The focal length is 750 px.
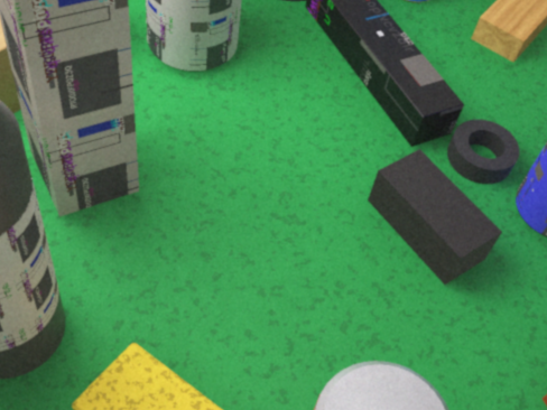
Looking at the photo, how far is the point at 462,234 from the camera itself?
545 mm

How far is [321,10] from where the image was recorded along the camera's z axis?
2.345 ft

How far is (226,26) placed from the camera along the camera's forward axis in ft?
2.097

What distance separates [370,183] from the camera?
2.019ft

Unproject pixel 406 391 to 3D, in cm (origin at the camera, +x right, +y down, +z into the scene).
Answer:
(7.0, 9.8, 38.8)

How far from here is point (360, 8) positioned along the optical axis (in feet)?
2.262

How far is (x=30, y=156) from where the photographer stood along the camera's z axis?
593mm

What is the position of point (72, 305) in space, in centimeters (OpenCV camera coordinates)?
(-14.0, 7.0, 51.8)

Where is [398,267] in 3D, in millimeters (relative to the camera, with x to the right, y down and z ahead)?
(96, 48, 568)

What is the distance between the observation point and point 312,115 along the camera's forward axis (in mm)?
654

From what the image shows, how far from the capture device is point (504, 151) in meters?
0.628

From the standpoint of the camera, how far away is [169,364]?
500 mm
